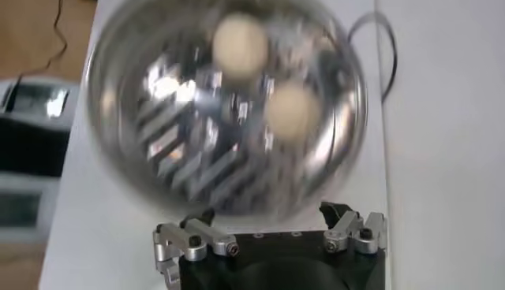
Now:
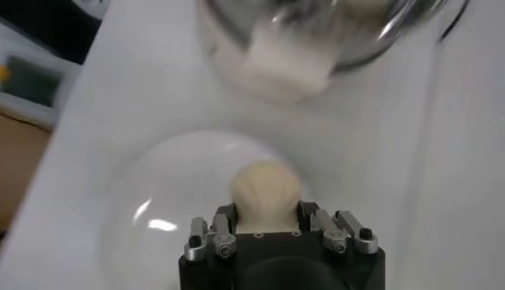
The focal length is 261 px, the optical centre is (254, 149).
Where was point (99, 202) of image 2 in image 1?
out of view
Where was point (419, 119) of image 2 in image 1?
[385, 175]
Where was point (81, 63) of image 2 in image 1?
[58, 176]
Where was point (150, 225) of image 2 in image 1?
out of view
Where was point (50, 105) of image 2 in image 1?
[36, 226]
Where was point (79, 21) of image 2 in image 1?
[46, 139]
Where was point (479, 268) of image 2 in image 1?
out of view
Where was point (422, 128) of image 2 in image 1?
[391, 183]
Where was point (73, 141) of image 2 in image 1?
out of view
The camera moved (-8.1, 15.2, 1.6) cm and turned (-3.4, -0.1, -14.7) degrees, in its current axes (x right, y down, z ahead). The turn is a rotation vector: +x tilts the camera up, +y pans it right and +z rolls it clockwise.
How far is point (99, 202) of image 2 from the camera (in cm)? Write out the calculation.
Match in image 1: out of view, so can't triangulate
Depth by eye ≈ 37.7 cm
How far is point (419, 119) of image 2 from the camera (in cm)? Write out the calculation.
Match in image 1: (385, 175)
Lens distortion: small
With the camera's turn undone = (385, 175) rotated by (3.4, 0.1, 14.7) degrees = (376, 192)
Disparity in y = 192 - 119 = 73 px
Pixels from centre = 192 - 149 = 43 px
Depth = (focal length · move down - pixels from centre · move ahead) / disparity = (261 · 15.2 - 43 · 1.6) / 73 = (3967.2 - 68.8) / 73 = 3898.4 / 73 = 53.4 cm
